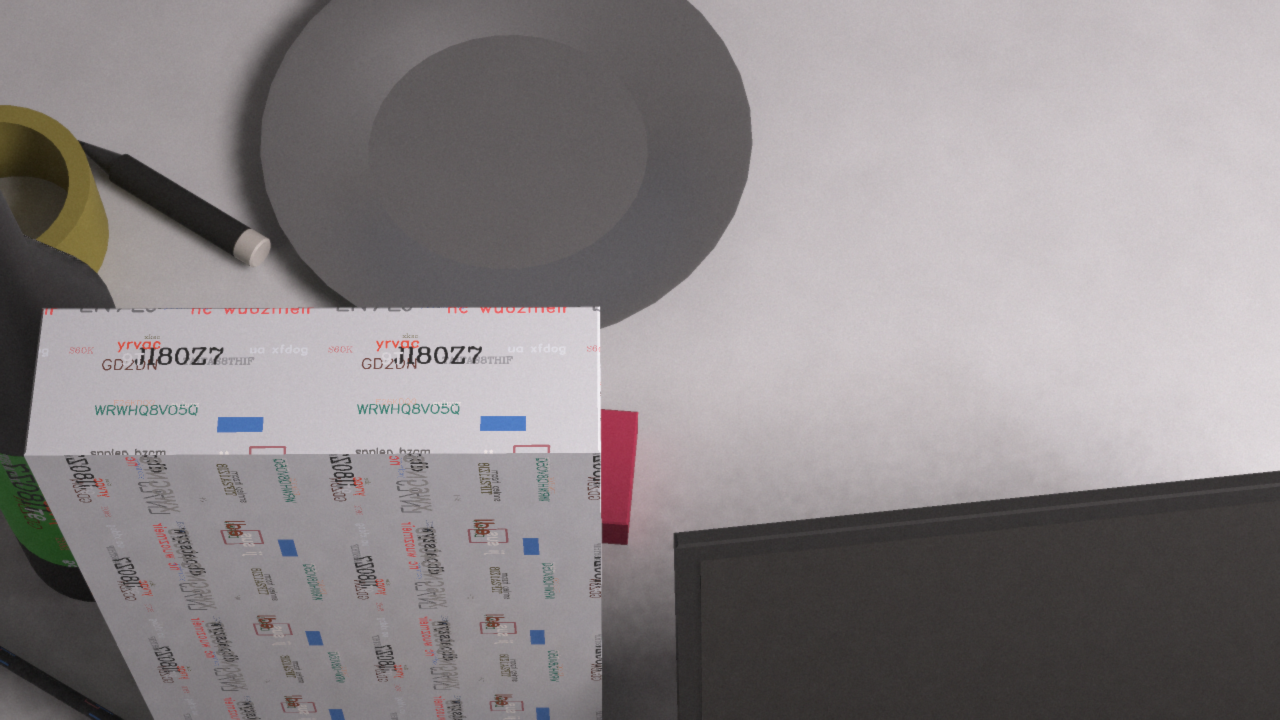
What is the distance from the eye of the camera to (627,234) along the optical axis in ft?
3.804

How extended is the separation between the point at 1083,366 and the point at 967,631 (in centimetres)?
24.8

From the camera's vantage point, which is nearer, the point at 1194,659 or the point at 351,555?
the point at 351,555

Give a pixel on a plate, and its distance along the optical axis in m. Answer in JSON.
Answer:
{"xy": [506, 151], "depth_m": 1.185}

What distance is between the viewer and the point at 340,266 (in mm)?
1138

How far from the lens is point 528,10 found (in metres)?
1.222

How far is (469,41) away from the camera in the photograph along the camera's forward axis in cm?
121.7

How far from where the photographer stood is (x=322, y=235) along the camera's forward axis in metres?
1.147

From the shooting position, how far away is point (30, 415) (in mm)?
772

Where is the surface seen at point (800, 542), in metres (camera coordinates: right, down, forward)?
(0.060, 0.068, 0.880)

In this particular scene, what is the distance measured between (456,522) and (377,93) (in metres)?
0.435

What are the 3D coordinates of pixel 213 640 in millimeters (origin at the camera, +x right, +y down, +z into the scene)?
(-164, 108, 909)

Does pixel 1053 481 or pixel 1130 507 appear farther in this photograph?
pixel 1053 481

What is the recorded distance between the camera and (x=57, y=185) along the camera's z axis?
117.8cm

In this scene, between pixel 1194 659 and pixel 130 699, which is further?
pixel 130 699

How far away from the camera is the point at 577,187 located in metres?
1.176

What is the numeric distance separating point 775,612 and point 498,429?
0.596 feet

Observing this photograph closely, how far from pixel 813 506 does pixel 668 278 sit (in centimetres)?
13.1
